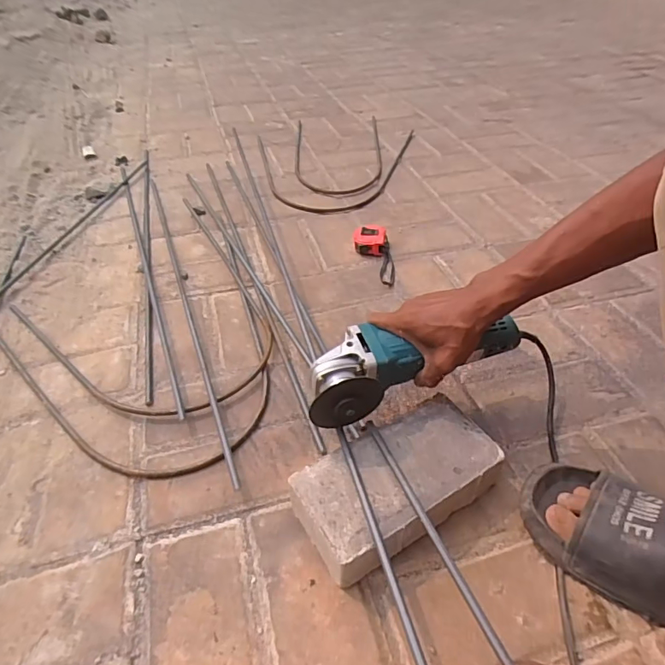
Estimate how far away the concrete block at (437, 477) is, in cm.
49.8
